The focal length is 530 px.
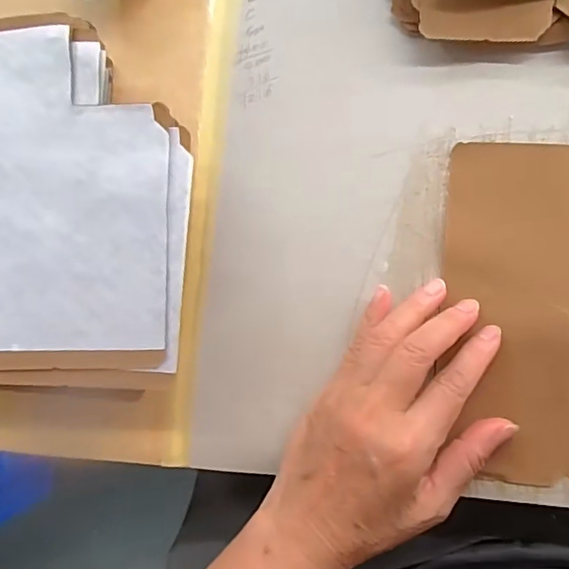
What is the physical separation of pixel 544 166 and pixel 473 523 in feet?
0.823

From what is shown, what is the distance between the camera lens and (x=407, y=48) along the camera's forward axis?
30.5cm

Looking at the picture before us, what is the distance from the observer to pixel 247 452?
0.315 m

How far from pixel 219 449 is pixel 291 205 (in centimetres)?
15.0

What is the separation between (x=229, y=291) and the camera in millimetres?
324

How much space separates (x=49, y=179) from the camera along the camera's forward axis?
0.976 ft

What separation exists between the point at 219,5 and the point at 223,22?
0.012m

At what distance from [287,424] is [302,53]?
22.3cm

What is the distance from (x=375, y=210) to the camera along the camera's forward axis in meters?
0.307

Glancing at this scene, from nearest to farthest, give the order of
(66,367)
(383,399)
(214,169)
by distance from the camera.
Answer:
(383,399) → (66,367) → (214,169)

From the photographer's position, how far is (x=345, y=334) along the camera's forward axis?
30.6 cm

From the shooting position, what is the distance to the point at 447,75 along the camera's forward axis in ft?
0.988

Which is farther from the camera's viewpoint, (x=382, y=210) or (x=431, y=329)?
(x=382, y=210)

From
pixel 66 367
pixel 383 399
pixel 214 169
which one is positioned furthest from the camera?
pixel 214 169

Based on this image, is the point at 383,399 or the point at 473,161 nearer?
the point at 383,399

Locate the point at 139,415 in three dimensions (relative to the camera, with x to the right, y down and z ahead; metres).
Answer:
(-0.084, 0.077, 0.329)

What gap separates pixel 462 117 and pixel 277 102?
0.367 ft

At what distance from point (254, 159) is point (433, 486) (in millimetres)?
210

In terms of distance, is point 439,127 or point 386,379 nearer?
point 386,379

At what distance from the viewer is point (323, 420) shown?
27.8 centimetres

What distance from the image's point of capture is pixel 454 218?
0.299 m

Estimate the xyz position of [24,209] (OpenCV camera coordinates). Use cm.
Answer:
(-13.7, -4.1, 30.0)

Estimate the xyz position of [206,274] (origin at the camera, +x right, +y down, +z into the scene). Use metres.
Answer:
(-0.045, -0.006, 0.326)
